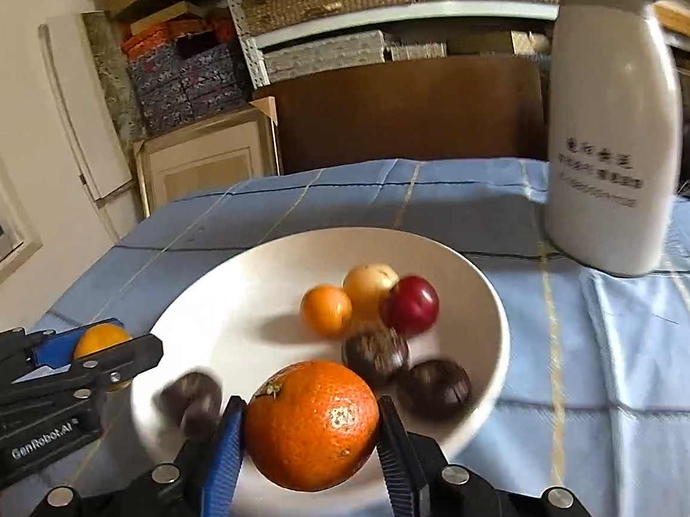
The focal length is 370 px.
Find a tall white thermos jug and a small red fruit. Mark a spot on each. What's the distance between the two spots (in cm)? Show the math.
Tall white thermos jug: pixel (594, 229), depth ≈ 23.8 cm
Small red fruit: pixel (410, 306), depth ≈ 22.3 cm
Difference in the image plane ≈ 19.3 cm
Depth difference = 23.8 − 22.3 = 1.5 cm
Straight-line distance = √(difference in the image plane² + depth difference²) = √(19.3² + 1.5²) = 19.4 cm
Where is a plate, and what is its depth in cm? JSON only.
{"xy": [235, 325], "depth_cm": 30.1}
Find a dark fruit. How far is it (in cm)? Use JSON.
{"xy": [433, 389], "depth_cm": 18.1}
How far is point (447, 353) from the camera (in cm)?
22.5
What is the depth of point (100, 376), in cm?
13.2
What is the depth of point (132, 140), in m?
1.29
